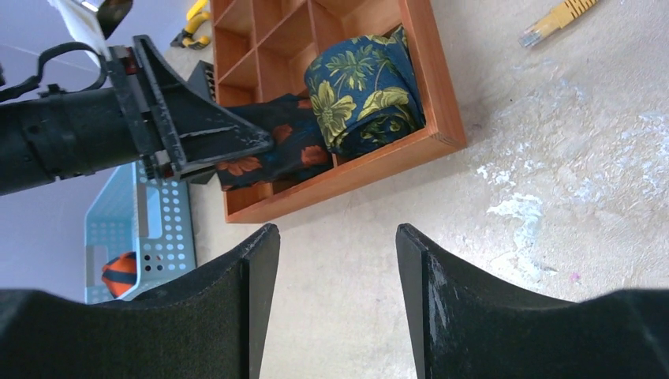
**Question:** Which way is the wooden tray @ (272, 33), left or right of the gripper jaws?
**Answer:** left

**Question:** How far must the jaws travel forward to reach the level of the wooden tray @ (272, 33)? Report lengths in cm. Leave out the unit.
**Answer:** 26.0

